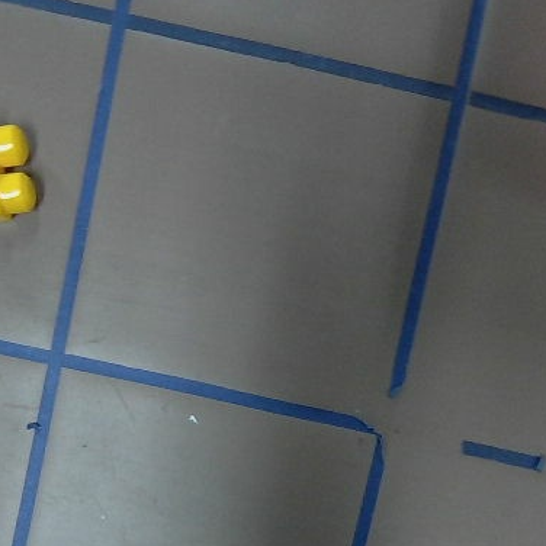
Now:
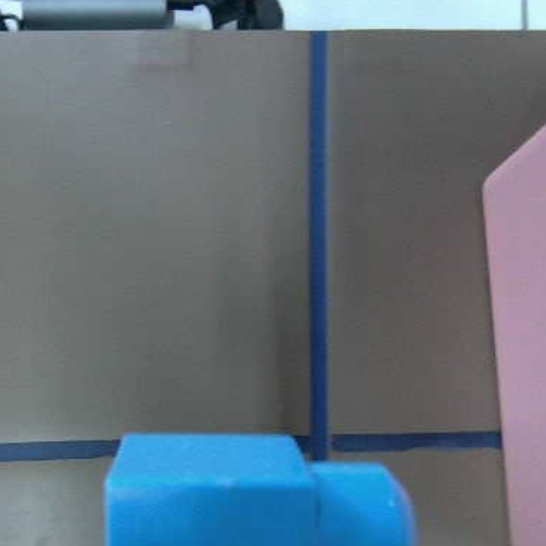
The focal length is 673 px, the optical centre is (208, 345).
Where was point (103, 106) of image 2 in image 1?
out of view
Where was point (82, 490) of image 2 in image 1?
[262, 86]
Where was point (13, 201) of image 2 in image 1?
out of view
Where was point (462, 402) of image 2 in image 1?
out of view
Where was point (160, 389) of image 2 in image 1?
[344, 21]
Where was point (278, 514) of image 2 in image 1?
out of view
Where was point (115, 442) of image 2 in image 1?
[298, 54]
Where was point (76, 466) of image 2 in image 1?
[262, 66]
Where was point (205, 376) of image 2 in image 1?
[383, 19]
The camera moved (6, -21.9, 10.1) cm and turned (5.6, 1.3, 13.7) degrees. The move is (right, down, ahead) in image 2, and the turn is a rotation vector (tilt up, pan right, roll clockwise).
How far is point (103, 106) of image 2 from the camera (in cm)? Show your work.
Match in image 1: out of view, so can't triangulate
Depth ≈ 39.2 cm
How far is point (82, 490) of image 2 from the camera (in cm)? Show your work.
Match in image 1: (262, 86)
Lens distortion: small
With the camera's turn undone = (262, 86) rotated by (-5.6, -1.3, -13.7) degrees = (192, 155)
Parallax in y = 155 - 490 = -335 px
Pixels from centre = 155 - 345 = -190 px
Depth = (focal length · move down - pixels from centre · move ahead) / parallax = (673 · (-21.9) - (-190) · 10.1) / (-335) = (-14738.7 - (-1919)) / (-335) = -12819.7 / (-335) = 38.3 cm
